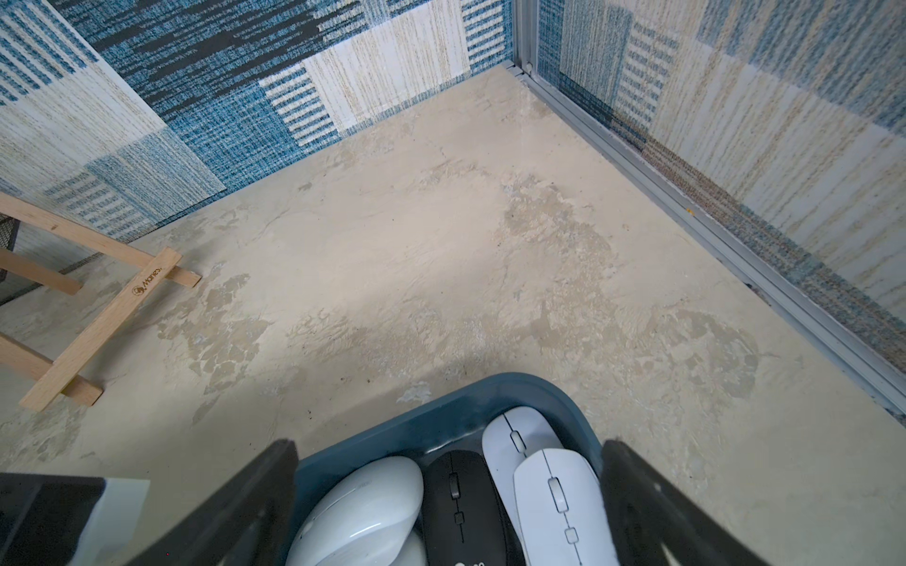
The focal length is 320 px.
Where does the black mouse located at (458, 500) lie vertically with respect to the gripper's line of approach, according to the wrist camera? I need it in mm. Roughly is fine. Return JSON. Positive means up. Answer: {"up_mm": -150}
Robot, is the storage box located at (444, 422) under 110 mm from your finger tips? Return JSON. Answer: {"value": false}
If I wanted my jaws lined up with the black mouse located at (458, 500), how far would I slide sideways? I need it in mm. Roughly is fine. Return JSON. Use signs: + is right. Answer: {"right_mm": 6}
How much more must the gripper move forward for its fingers to be level with the black mouse located at (458, 500)? I need it in mm. Roughly is fine. Return JSON. Answer: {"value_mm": 79}
